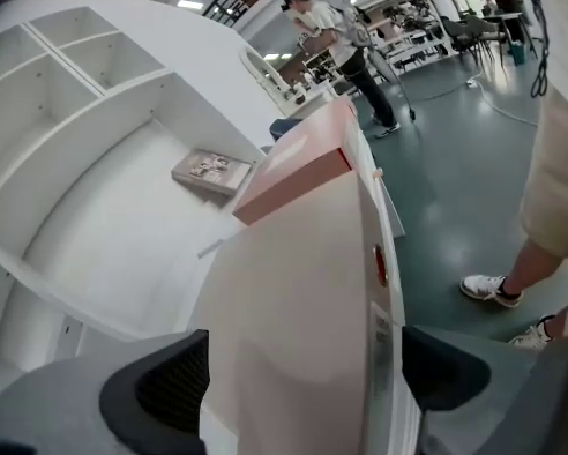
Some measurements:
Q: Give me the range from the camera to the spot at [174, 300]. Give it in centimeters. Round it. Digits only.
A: 49
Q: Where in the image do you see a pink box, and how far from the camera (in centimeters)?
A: [299, 168], 22 centimetres
